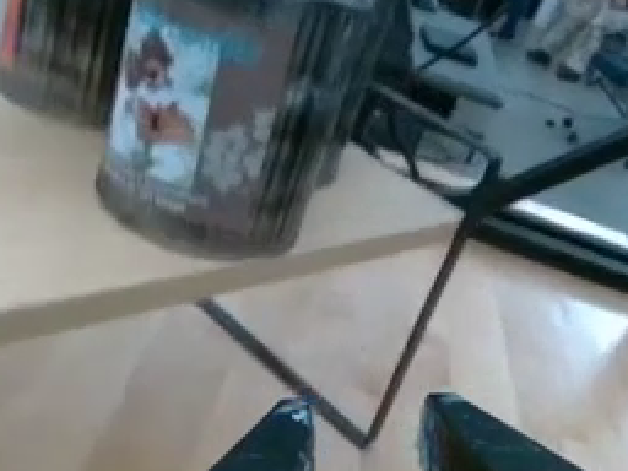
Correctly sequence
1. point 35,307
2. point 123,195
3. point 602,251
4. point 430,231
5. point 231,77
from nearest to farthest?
point 35,307 → point 231,77 → point 123,195 → point 430,231 → point 602,251

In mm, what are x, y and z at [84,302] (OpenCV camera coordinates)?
(-67, 20, 228)

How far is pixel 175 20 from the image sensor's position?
0.241m

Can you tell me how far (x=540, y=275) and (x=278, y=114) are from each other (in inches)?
22.10

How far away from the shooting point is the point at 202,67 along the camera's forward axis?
24.2 centimetres

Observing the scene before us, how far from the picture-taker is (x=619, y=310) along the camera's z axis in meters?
0.747

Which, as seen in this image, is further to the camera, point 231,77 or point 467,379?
point 467,379

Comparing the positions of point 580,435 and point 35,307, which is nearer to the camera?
point 35,307

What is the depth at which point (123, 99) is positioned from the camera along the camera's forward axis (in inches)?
10.30

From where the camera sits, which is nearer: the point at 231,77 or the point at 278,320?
the point at 231,77

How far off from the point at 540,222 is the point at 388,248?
54.8 cm

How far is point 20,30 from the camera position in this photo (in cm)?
32.4

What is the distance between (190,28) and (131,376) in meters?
0.247

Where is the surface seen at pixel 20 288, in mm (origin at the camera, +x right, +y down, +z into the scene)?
(-82, 15, 219)

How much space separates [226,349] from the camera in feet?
1.595

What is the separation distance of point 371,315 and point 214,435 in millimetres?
200

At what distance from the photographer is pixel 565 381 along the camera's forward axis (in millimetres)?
591

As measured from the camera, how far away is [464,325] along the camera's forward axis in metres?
0.615

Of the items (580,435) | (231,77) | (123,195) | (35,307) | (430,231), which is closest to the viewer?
(35,307)

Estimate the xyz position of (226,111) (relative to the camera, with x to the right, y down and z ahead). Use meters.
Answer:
(-0.027, -0.038, 0.247)

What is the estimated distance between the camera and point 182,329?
491 mm

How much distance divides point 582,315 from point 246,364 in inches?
14.20

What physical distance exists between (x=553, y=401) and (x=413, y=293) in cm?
13.9
